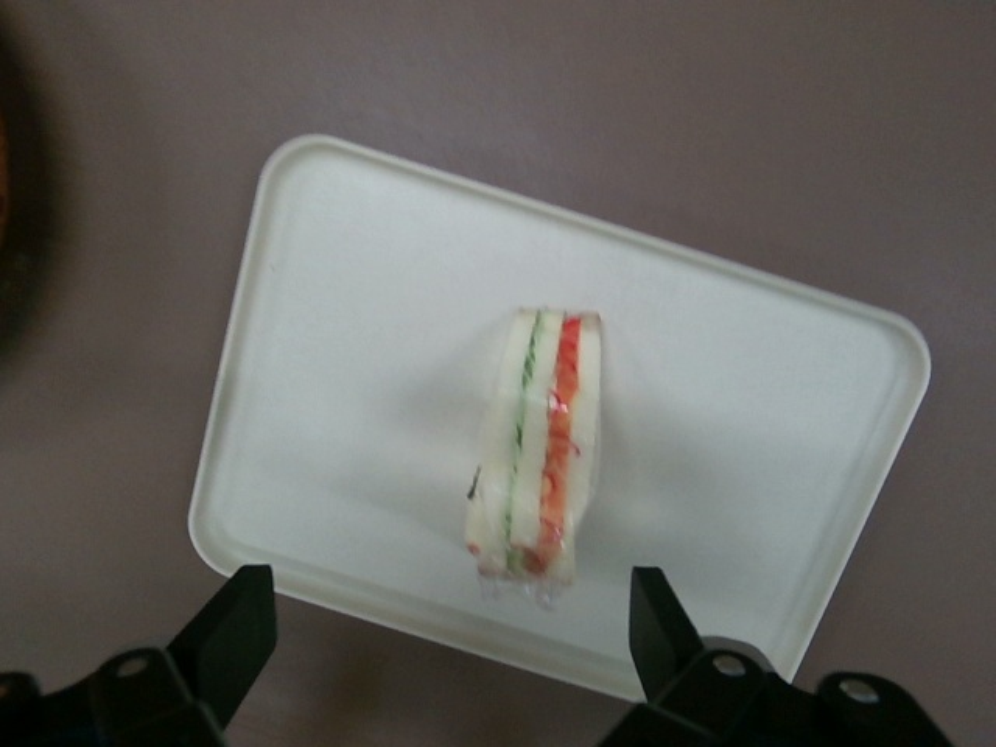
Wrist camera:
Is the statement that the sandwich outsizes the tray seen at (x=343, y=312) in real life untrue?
Yes
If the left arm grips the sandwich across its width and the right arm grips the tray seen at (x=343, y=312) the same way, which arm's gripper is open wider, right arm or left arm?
Right arm
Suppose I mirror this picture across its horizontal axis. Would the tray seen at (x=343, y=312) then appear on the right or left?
Left
